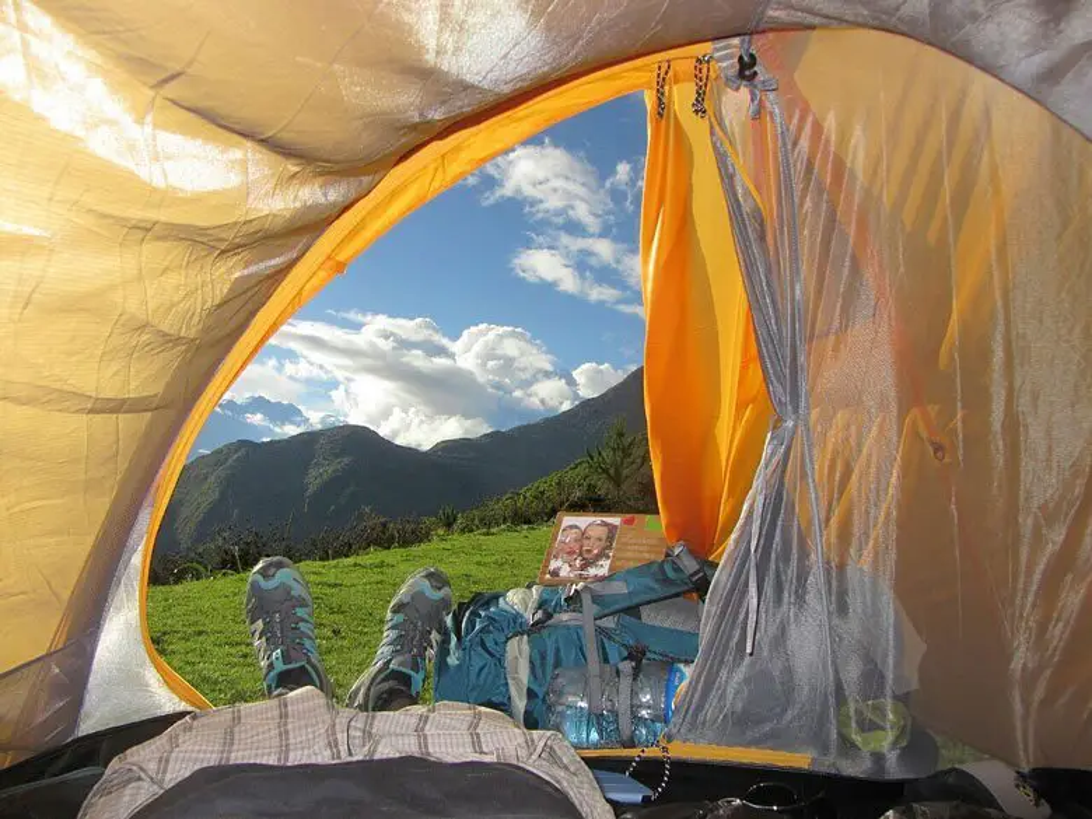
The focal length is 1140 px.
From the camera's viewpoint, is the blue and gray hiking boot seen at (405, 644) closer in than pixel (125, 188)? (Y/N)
N

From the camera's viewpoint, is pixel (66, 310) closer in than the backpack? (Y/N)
Y

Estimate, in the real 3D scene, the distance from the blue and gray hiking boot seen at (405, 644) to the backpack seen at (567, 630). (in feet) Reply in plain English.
Estimated: 1.0 feet.

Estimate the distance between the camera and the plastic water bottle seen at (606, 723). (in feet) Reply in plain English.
Roughly 6.3 feet from the viewpoint.

